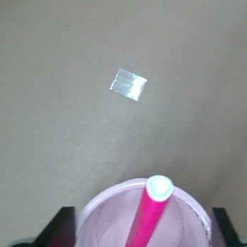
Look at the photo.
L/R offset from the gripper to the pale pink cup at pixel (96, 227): 3.9 centimeters to the left
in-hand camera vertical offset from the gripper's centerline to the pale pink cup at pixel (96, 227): 2.9 centimeters down
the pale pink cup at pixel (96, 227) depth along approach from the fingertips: 4.2 centimeters
